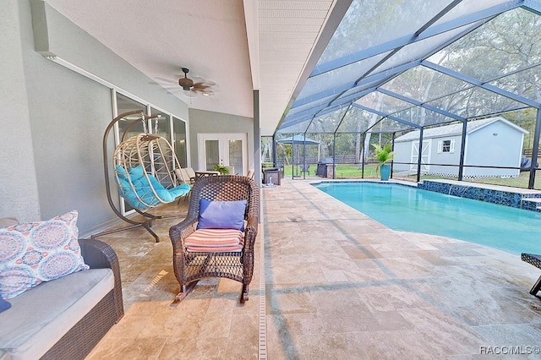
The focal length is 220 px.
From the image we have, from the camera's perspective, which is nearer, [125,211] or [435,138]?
[125,211]

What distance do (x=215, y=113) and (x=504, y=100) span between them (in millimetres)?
9057

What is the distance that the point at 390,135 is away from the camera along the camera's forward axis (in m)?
12.1

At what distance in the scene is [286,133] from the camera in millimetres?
13383

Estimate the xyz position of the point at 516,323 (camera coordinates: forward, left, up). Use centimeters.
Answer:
(160, -181, -105)

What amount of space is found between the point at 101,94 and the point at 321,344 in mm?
4481

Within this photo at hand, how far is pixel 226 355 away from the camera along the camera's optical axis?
4.45ft

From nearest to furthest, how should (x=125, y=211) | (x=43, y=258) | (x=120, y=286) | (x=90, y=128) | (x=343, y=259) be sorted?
(x=43, y=258)
(x=120, y=286)
(x=343, y=259)
(x=90, y=128)
(x=125, y=211)

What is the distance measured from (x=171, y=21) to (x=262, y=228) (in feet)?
10.7

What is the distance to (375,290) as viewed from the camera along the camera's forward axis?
2012 mm

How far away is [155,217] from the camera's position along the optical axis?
12.0 feet

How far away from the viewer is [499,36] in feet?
14.4

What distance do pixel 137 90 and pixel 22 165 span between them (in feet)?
9.15

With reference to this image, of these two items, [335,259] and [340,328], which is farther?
[335,259]

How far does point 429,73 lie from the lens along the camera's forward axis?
6.29 meters

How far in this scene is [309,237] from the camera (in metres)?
3.31

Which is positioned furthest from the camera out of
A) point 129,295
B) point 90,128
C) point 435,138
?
point 435,138

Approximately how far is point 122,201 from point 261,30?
3.76 m

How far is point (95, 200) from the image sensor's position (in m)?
3.47

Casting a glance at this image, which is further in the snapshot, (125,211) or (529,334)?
(125,211)

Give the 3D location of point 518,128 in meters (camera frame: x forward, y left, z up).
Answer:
(9.40, -10.68, 2.24)

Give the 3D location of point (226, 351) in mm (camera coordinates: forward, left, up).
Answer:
(1385, 276, -1085)

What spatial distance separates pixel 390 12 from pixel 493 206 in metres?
6.05
